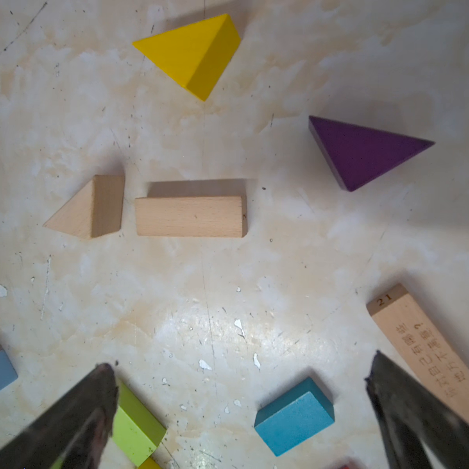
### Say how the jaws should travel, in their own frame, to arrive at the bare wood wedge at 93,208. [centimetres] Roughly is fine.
Left by 10 centimetres; up by 2 centimetres; forward by 9 centimetres.

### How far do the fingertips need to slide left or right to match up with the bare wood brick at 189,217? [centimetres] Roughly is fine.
Left by 4 centimetres.

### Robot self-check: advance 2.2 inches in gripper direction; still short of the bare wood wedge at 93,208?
Yes.

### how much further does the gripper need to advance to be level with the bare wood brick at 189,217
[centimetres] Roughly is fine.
9 centimetres.

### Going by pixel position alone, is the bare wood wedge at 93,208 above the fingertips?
Yes.

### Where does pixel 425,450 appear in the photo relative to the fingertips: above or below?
Below.

